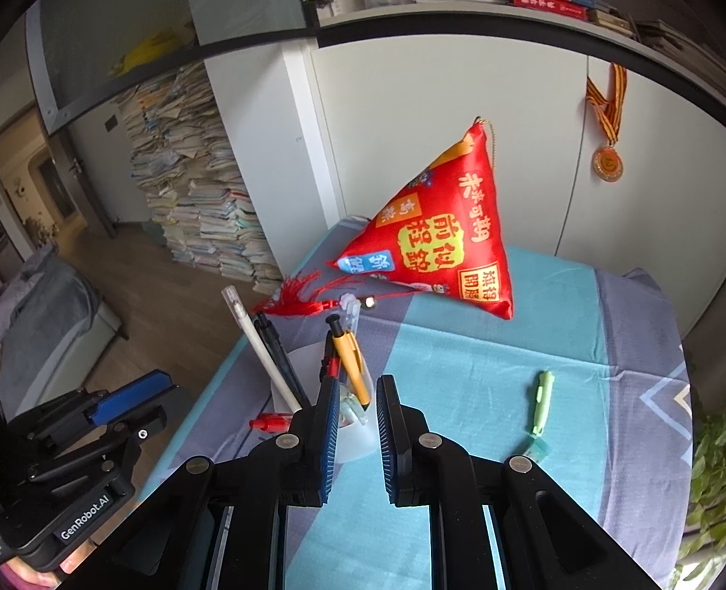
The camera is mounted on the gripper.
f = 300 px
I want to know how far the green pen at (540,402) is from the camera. 232 millimeters.
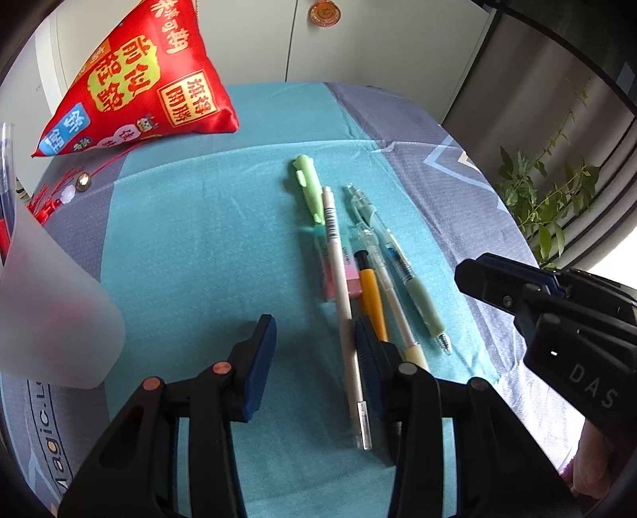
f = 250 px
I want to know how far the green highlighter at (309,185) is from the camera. 169 millimeters.
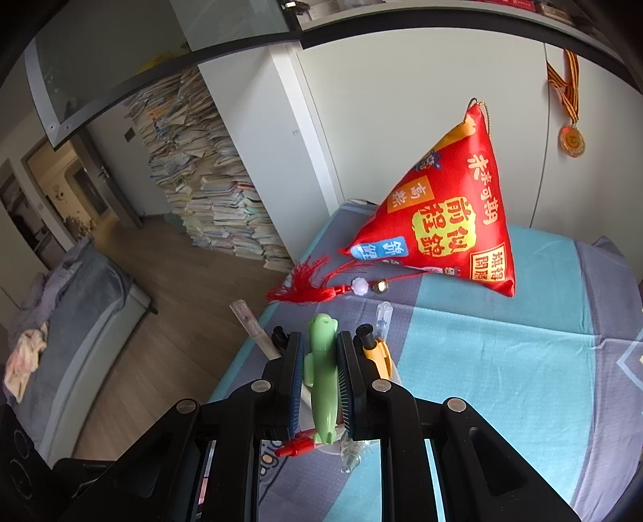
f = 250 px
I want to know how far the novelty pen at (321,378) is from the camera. 112 millimeters.
